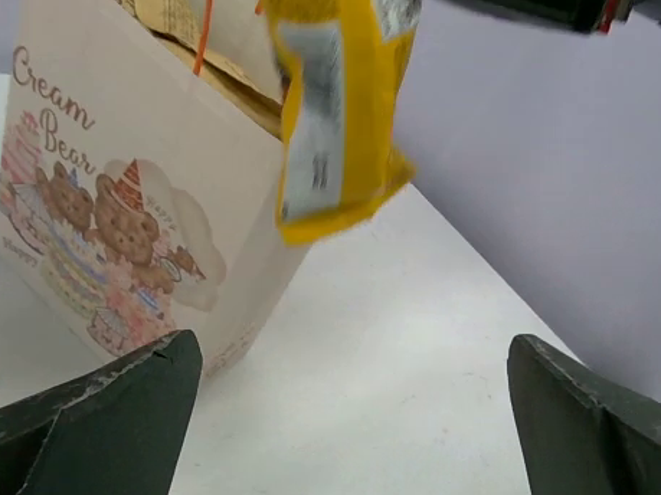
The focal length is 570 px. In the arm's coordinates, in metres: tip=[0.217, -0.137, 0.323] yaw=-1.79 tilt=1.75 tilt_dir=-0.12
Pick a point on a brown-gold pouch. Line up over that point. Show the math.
Brown-gold pouch: pixel (173, 17)
Where the gripper would land: below the image
Error right in the image ≈ -0.121 m
Error up in the image ≈ 0.302 m
Image right, in the arm's axes = (cos(yaw), sin(yaw)) = (cos(-1.79), sin(-1.79)) = (-0.217, -0.976)
Image up, in the arm's axes = (-sin(yaw), cos(yaw)) = (0.976, -0.217)
Move = error right * image right + error up * image up = -0.121 * (-0.217, -0.976) + 0.302 * (0.976, -0.217) = (0.321, 0.053) m
Goal = tip + move = (0.217, -0.137) + (0.321, 0.053) = (0.538, -0.084) m
Distance to move = sqrt(0.321^2 + 0.053^2) = 0.325 m
Already lined up (within 0.02 m)? 0.325 >= 0.02, so no
